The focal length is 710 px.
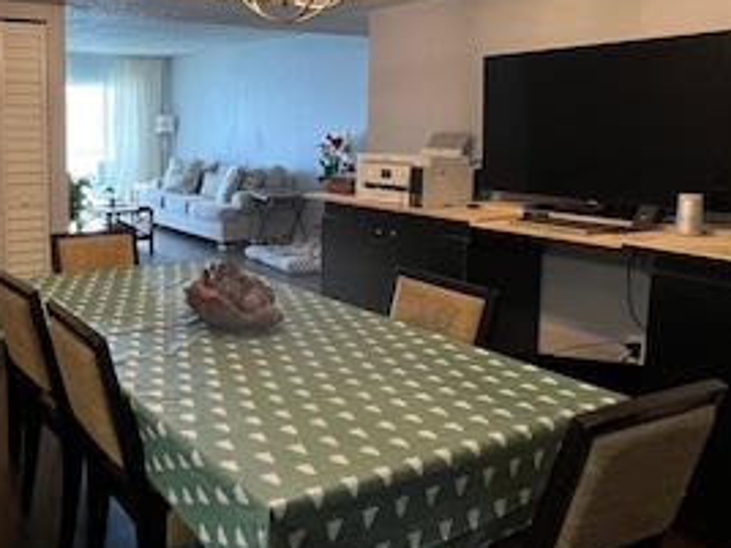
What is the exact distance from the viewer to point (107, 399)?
5.24 feet

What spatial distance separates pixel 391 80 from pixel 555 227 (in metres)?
1.62

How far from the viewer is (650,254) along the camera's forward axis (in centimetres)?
307

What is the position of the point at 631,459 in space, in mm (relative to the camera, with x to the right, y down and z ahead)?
(436, 313, 1467)

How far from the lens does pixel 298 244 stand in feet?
23.3

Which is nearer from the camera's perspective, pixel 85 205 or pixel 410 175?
pixel 410 175

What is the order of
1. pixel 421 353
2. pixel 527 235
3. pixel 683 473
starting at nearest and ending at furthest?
pixel 683 473, pixel 421 353, pixel 527 235

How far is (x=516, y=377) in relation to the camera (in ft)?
6.35

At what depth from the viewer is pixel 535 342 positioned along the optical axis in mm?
3919

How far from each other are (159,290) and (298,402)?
111cm

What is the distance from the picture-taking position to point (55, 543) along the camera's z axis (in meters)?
2.29

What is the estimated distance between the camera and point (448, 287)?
2.46m

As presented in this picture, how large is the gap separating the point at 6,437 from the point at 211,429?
74.5 inches

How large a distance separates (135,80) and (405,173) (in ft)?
21.3

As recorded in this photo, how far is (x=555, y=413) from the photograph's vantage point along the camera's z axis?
1.73 metres

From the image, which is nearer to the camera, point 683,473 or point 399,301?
point 683,473

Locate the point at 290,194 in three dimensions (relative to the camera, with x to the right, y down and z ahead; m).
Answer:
(-0.75, -0.77, 6.80)

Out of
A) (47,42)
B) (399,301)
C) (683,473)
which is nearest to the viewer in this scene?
(683,473)

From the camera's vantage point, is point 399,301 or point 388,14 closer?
point 399,301

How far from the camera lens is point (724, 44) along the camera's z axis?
2.91m

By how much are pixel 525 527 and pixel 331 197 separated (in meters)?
2.56

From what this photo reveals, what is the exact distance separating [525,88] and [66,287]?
2.25 meters

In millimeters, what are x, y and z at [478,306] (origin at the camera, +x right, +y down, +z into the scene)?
(308, 84, 2352)
